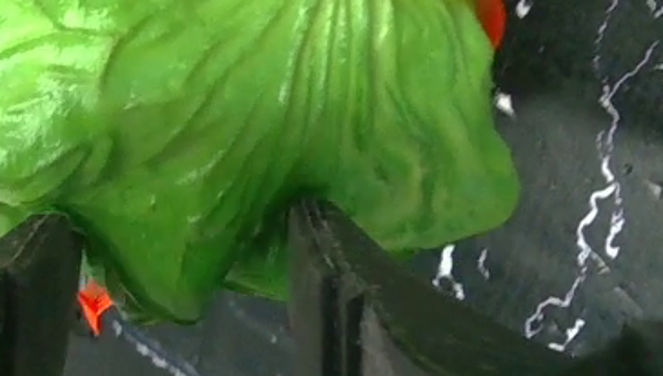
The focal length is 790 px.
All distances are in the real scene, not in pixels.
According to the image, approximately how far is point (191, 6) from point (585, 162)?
14.8 cm

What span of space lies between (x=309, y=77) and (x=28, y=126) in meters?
0.048

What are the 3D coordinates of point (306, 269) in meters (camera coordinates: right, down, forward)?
(-0.004, 0.013, 0.128)

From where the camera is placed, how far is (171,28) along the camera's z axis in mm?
126

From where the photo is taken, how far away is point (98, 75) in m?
0.123

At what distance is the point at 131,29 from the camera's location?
4.83 inches

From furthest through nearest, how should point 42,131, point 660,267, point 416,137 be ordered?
point 660,267 > point 416,137 > point 42,131

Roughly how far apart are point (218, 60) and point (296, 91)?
1.5 centimetres

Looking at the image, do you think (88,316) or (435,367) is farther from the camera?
(88,316)

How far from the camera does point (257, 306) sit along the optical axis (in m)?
0.326

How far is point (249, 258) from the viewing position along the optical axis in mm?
152

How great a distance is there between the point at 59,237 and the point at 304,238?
4.0 centimetres

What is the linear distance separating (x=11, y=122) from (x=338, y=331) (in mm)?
64

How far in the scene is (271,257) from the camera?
153 mm

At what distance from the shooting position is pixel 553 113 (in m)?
0.237

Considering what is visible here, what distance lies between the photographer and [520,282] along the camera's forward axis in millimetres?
260

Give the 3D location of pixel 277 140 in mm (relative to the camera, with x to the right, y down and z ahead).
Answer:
(-10, -8, 139)

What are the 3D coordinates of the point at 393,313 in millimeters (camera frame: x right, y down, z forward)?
(6, 14, 90)

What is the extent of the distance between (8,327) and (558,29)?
0.587 ft

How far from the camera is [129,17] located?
0.400 feet

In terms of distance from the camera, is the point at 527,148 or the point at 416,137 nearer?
the point at 416,137

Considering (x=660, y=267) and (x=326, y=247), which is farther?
(x=660, y=267)

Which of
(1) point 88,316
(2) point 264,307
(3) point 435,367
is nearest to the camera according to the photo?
(3) point 435,367
